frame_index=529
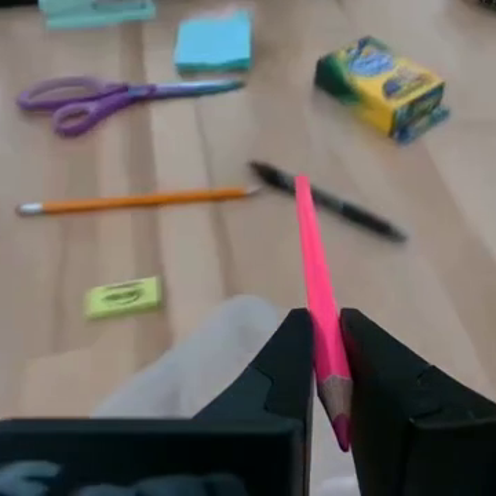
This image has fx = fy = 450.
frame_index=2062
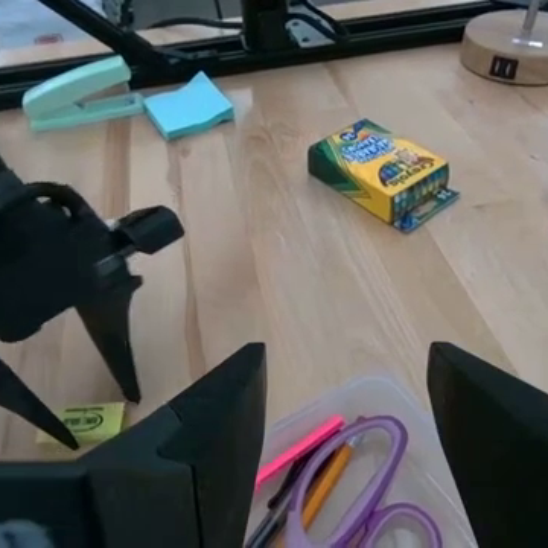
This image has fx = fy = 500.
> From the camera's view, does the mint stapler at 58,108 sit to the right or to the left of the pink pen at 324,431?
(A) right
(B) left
B
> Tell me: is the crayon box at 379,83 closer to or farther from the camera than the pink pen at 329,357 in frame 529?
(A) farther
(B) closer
A
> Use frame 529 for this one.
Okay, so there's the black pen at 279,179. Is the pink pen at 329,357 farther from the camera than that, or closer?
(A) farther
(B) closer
B
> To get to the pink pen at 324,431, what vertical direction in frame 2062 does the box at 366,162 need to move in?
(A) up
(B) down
B
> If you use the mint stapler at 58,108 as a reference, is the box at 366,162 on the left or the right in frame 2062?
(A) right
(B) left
A
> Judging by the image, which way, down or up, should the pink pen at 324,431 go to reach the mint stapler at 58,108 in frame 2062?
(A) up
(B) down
A
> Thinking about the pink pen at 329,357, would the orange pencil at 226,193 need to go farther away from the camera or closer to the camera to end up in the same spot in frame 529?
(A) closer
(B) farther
A
